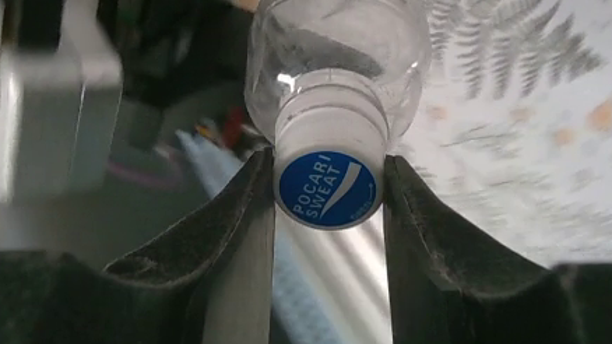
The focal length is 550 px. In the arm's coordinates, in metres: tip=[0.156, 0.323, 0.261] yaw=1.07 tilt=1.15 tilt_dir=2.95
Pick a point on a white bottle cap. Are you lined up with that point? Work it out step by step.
White bottle cap: pixel (331, 123)
Going straight down, the gripper lands at: (556, 181)
Gap right in the picture ≈ 0.005 m (measured in the arm's xy plane; from this camera angle, the point appears left of the landing spot)
Gap up in the picture ≈ 0.010 m
Picture right, in the arm's axes = (cos(yaw), sin(yaw)) = (cos(1.07), sin(1.07)) = (0.480, 0.877)
Picture up, in the arm's axes = (-sin(yaw), cos(yaw)) = (-0.877, 0.480)
Move = gap right × picture right + gap up × picture up = 0.005 × (0.480, 0.877) + 0.010 × (-0.877, 0.480) = (-0.006, 0.009) m
Target = tip + move = (0.156, 0.323) + (-0.006, 0.009) = (0.150, 0.332) m
Distance to move = √((-0.006)² + 0.009²) = 0.011 m
Lined up (within 0.02 m)? 0.011 < 0.02, so yes
